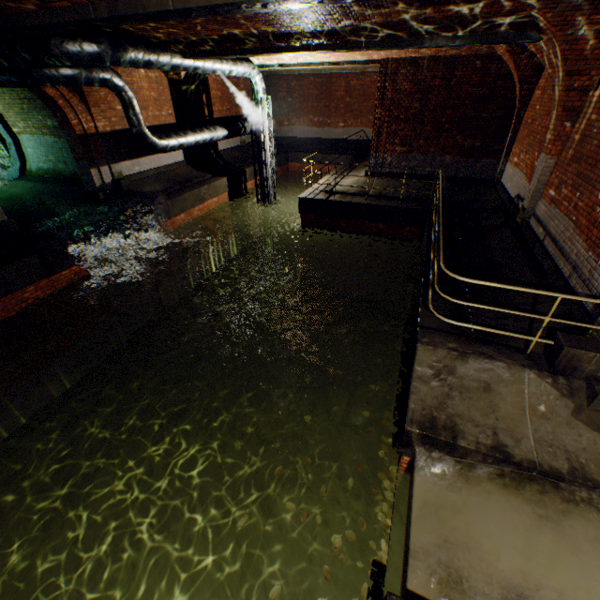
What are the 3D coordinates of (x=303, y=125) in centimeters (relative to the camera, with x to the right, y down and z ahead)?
(24, -1288, 2209)

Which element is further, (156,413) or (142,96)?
(142,96)

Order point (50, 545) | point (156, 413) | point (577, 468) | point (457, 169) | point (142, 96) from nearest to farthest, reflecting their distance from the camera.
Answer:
1. point (577, 468)
2. point (50, 545)
3. point (156, 413)
4. point (457, 169)
5. point (142, 96)

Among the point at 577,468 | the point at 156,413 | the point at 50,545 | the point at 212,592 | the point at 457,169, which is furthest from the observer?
the point at 457,169

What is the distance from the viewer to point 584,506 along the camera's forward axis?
3.22 meters

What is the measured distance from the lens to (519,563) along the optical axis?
9.48 ft

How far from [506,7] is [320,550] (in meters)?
11.1

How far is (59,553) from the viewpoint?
697 centimetres

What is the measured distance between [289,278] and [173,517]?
11.2 metres

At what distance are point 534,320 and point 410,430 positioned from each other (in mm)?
3117

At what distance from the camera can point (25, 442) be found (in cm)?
841

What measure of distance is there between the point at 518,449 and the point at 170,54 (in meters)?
11.3

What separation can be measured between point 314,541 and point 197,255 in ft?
38.9

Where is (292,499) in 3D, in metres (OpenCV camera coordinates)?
(-0.18, 5.09, 7.66)

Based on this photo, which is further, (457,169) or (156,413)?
(457,169)

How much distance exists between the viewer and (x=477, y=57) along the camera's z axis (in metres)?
9.85

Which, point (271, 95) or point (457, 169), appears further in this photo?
point (271, 95)

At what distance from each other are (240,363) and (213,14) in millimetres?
10293

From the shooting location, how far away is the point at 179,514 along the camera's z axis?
768cm

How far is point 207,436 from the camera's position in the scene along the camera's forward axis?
923 cm

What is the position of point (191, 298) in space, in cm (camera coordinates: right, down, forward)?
(-512, -7, 1417)

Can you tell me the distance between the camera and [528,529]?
3092 millimetres

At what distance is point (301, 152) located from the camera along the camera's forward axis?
2125 centimetres
